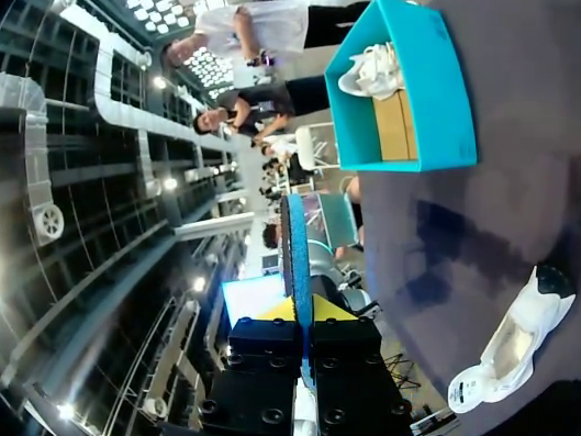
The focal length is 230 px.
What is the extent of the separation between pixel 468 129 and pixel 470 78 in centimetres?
9.1

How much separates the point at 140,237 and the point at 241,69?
5583mm

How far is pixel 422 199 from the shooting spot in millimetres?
486

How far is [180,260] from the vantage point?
17.256 feet

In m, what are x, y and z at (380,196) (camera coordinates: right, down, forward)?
(0.292, -0.071, 0.708)

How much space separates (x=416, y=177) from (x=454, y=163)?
216mm

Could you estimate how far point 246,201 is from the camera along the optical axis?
22.155 ft

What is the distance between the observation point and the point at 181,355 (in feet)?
13.430

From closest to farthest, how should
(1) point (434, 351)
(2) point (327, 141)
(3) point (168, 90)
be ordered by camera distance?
(1) point (434, 351) < (2) point (327, 141) < (3) point (168, 90)

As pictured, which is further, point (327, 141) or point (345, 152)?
point (327, 141)

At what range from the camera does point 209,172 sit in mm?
6807

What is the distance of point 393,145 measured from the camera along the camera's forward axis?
21.75 inches

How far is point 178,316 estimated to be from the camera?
14.821 feet

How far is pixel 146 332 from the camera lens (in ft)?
11.341

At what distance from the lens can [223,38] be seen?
3.480 feet

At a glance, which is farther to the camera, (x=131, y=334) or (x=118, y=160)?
(x=118, y=160)

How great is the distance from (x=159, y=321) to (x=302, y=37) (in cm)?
511.4

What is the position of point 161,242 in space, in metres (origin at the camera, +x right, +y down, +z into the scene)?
(-3.057, 0.588, 4.874)

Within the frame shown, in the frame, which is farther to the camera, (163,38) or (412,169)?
(163,38)

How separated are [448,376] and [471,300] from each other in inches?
10.56

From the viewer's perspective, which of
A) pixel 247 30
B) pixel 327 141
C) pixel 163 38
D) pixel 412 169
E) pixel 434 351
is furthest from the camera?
pixel 163 38

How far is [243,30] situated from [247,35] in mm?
48

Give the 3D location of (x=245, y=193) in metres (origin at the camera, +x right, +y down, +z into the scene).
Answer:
(-1.325, -0.702, 6.681)
